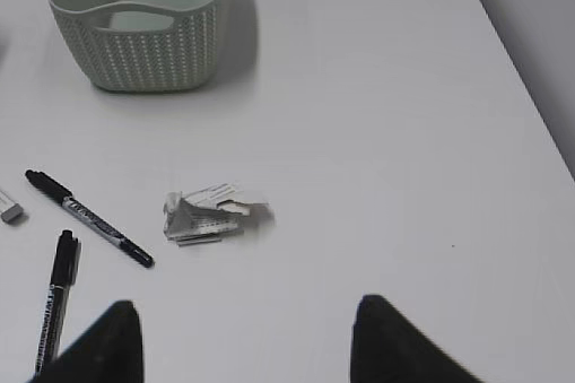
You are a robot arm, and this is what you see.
Sideways move to line up with the waste paper near 211,215, please. (Unit: cm)
2.4 centimetres left
